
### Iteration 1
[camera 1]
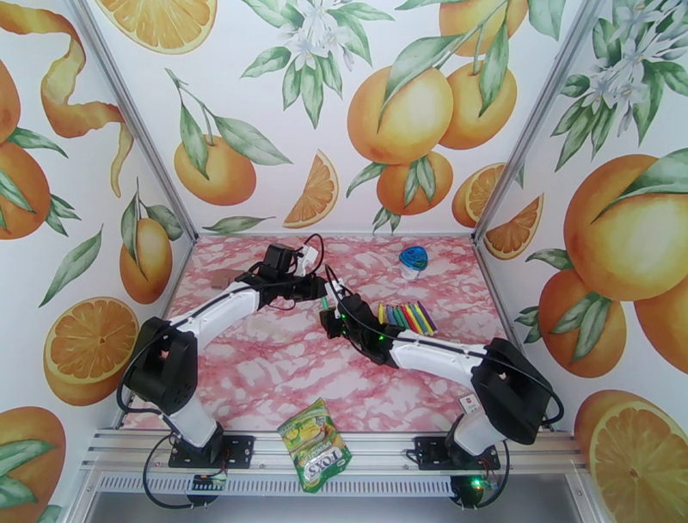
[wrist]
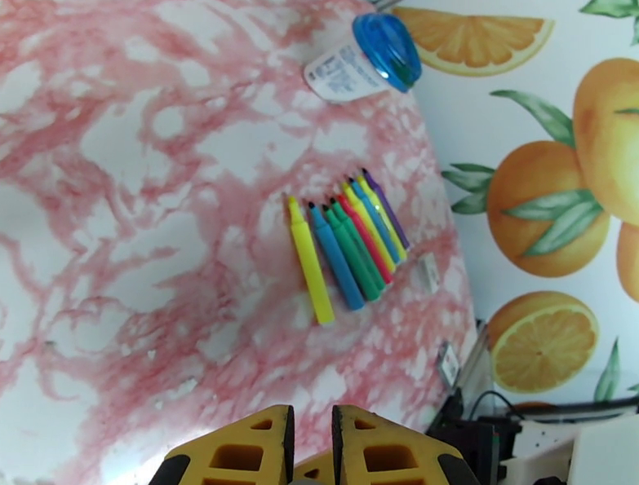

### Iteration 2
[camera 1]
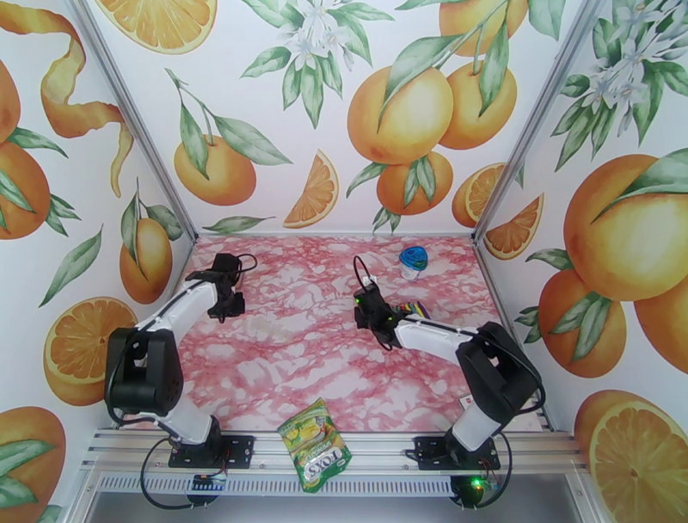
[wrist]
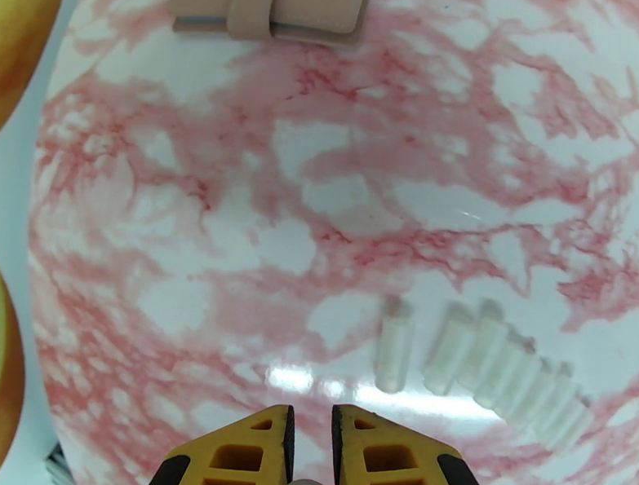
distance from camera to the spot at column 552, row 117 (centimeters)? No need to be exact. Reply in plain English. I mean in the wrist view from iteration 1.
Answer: 48 cm from the camera.

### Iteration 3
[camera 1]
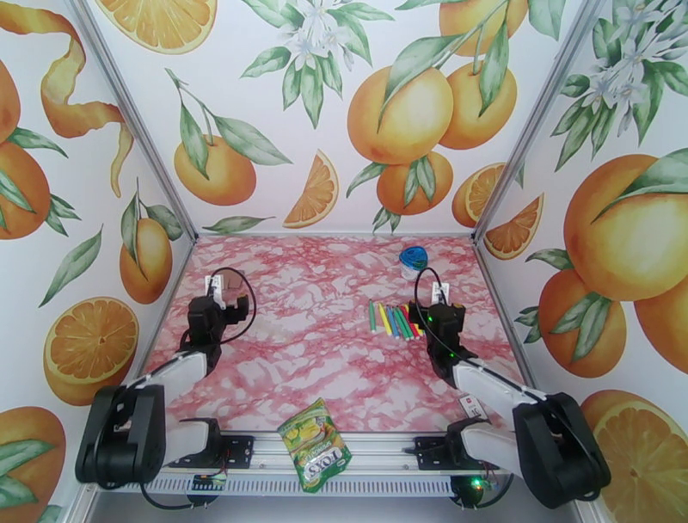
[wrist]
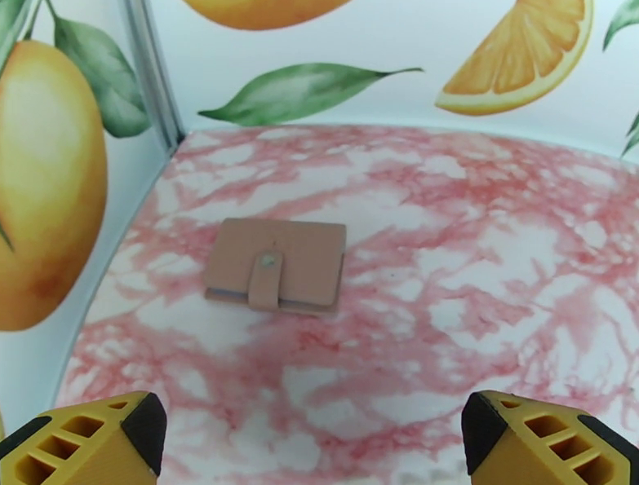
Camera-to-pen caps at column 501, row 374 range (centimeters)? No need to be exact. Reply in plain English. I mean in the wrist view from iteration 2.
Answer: The camera is 16 cm from the pen caps at column 501, row 374.
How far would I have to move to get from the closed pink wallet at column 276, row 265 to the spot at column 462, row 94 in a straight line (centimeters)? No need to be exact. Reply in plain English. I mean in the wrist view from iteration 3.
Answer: My estimate is 33 cm.
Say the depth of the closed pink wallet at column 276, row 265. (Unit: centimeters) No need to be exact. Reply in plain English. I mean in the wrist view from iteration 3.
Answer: I'd say 25 cm.
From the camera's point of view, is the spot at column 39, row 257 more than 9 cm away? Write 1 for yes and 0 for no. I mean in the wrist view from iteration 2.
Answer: 1
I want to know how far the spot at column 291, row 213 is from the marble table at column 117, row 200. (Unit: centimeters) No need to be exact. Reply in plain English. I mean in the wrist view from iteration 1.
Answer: Close to 15 cm.
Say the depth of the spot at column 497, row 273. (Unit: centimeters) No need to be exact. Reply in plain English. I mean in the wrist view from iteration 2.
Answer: Maybe 15 cm.
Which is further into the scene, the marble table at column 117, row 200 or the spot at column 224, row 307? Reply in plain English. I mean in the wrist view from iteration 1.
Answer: The spot at column 224, row 307, it's more distant.
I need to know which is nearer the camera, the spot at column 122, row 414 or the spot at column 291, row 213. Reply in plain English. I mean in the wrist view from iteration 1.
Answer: The spot at column 122, row 414, by the look of it.
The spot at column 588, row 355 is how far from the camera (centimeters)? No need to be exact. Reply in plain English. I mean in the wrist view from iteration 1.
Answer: The spot at column 588, row 355 sits about 54 cm away.
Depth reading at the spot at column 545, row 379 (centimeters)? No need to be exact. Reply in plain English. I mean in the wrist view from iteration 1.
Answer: Maybe 63 cm.
